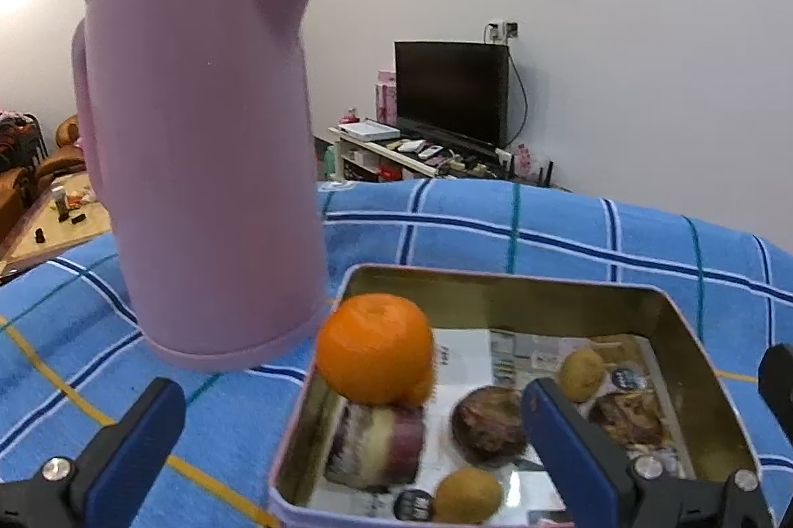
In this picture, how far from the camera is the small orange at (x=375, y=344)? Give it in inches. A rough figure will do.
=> I'd estimate 6 in.
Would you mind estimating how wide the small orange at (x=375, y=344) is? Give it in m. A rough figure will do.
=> About 0.05 m.
